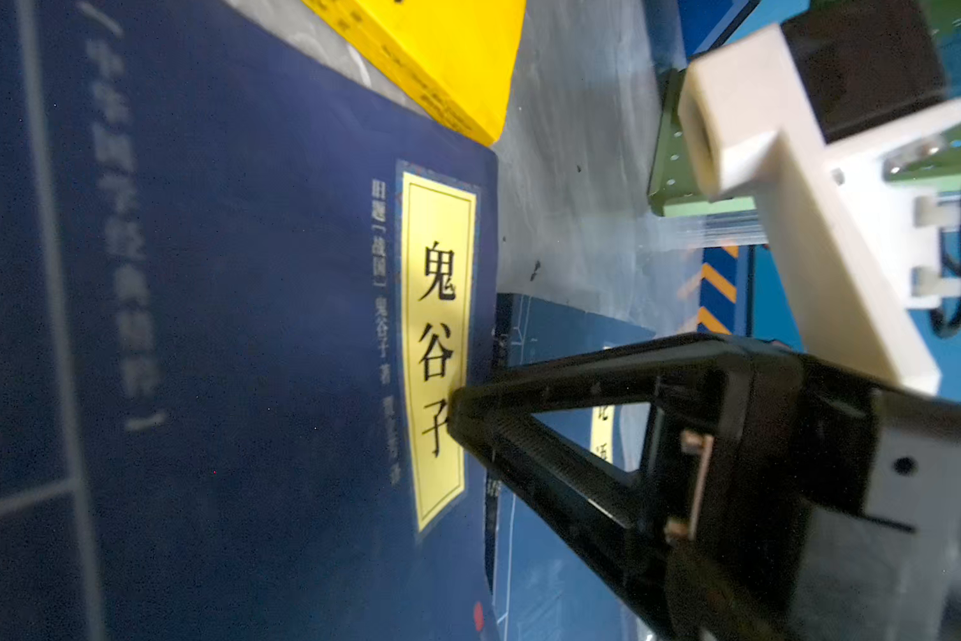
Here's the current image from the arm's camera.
Teleop question: on the wrist feed, do I drive up or down to aim at the yellow book? Answer in a sentence.
The answer is up.
Using the camera on my hand, how far up or down is the yellow title label located at 439,208 from where I point (mm)? Answer in a sentence.
The yellow title label located at 439,208 is 58 mm up.
How far do I need to slide sideways to line up with the yellow book (mm)? Tell me briefly.
Approximately 12 mm left.
